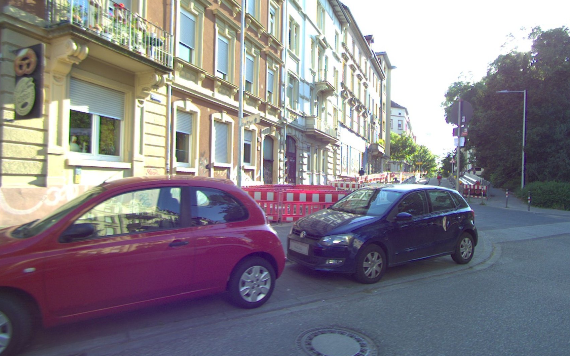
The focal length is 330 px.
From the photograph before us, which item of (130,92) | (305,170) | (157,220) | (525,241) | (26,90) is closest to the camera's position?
(157,220)

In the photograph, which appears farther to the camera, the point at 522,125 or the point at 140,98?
the point at 522,125

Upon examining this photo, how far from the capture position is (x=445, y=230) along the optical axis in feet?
19.8

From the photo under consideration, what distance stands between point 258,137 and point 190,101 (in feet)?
16.8

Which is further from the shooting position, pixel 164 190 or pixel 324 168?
pixel 324 168

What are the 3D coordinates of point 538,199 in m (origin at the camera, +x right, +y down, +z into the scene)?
(15.33, 1.26, 19.97)

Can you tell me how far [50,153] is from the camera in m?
7.59

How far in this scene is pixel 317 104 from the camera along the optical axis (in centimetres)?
2515

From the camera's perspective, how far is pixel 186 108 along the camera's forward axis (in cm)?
1188

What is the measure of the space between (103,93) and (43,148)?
88.3 inches

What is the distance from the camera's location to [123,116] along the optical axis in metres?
9.52

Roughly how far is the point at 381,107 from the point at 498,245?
50349 mm

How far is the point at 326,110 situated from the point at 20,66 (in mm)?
22093

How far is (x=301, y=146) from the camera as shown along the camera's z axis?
21.8 m

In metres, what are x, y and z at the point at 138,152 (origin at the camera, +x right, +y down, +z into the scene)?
(-4.34, -0.73, 9.83)

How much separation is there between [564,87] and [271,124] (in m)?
20.3

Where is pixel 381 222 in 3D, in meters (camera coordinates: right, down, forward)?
(1.53, 0.68, 5.25)

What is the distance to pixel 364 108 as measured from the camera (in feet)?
133

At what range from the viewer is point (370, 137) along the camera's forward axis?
44840 mm

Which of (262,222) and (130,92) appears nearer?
(262,222)

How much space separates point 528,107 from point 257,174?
1965cm

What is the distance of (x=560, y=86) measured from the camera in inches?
900

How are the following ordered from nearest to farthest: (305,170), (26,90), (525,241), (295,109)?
(26,90) → (525,241) → (295,109) → (305,170)
